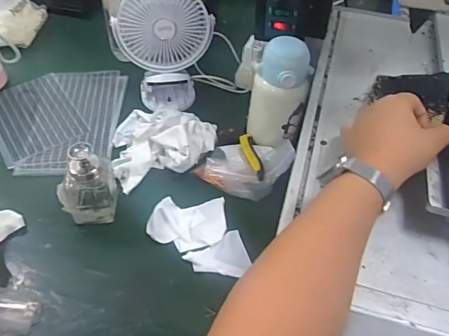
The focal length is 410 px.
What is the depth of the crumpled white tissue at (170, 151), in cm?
63.2
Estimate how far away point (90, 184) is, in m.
0.491
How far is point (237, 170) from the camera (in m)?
0.589
